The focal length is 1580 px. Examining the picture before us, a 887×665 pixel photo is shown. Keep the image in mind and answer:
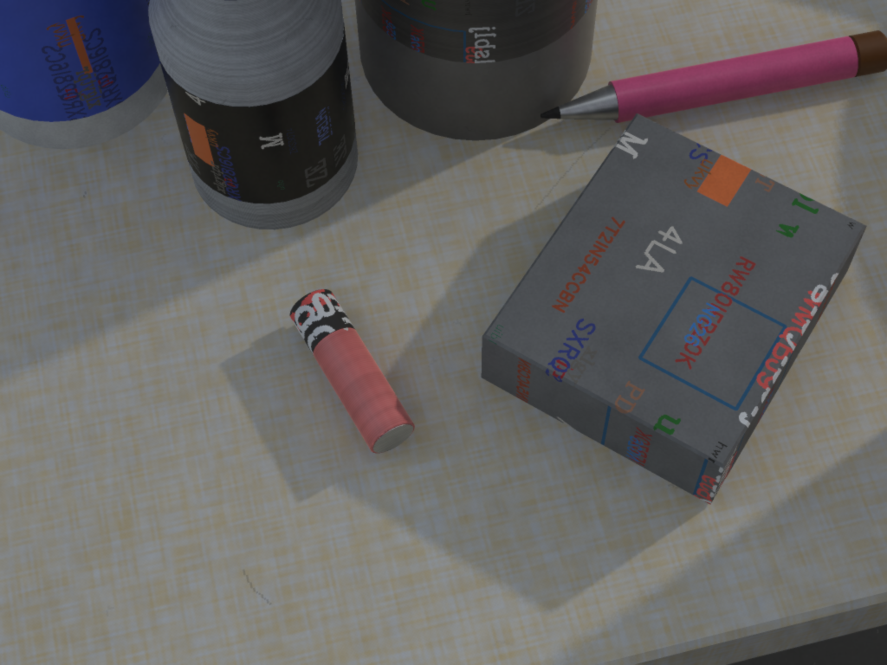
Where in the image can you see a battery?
(352, 371)

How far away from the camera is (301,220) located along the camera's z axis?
0.484 metres

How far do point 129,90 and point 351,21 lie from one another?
0.080 m

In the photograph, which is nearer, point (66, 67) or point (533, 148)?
point (66, 67)

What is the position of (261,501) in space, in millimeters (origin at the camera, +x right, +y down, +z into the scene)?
(-51, 48, 444)

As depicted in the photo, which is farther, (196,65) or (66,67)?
(66,67)

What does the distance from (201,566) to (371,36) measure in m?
0.168

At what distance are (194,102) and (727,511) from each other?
0.186m

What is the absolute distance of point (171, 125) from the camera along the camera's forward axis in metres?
0.504

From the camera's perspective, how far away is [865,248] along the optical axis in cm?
48.0

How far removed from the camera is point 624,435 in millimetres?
437

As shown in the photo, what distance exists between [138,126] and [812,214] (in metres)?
0.212

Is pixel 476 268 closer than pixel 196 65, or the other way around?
pixel 196 65

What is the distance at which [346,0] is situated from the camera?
1.728 ft

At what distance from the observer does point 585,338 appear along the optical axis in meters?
0.436

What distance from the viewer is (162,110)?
0.507 meters

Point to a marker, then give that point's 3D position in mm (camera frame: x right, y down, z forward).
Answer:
(730, 79), at (90, -79, 495)

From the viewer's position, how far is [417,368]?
0.463 meters

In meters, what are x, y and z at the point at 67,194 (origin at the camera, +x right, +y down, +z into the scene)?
(-0.117, -0.043, 0.493)
